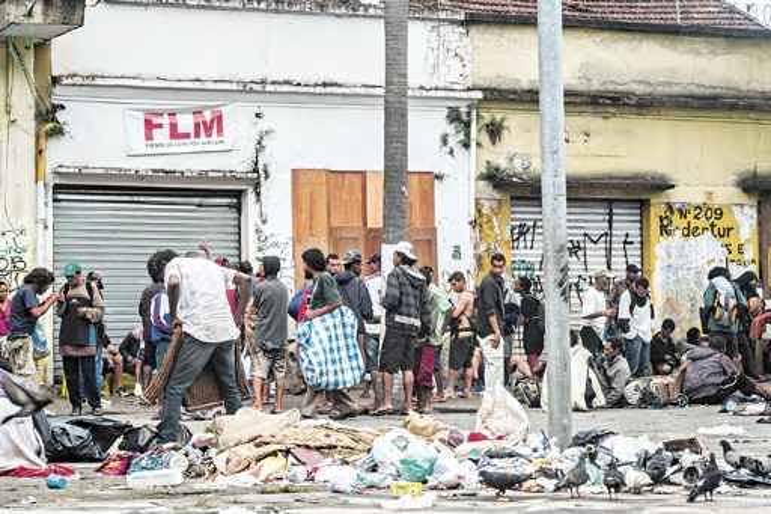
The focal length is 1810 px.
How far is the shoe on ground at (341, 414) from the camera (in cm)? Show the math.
Edge pixels: (329, 414), (358, 413)
True size ~ 29.1 cm
Size in pixels = sqrt((358 - 329)**2 + (414 - 413)**2) = 29 px
Distance = focal length * true size / size in pixels = 1810 * 29.1 / 29 = 1816.2 cm
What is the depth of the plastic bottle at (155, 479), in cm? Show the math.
Edge pixels: (126, 480), (184, 476)
True size ~ 39.8 cm
Size in pixels = sqrt((184 - 126)**2 + (480 - 476)**2) = 58 px
Distance = focal length * true size / size in pixels = 1810 * 39.8 / 58 = 1242.0 cm
